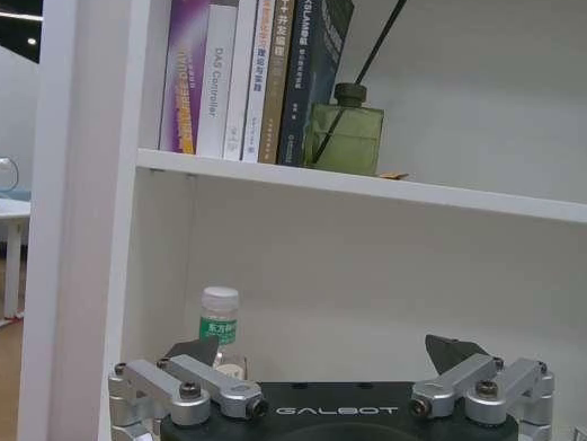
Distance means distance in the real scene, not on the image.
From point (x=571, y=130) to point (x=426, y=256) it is 289 mm.
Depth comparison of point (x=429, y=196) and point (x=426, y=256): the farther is point (x=426, y=256).
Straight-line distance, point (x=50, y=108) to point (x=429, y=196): 601 mm.
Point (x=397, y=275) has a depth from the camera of 692 mm.
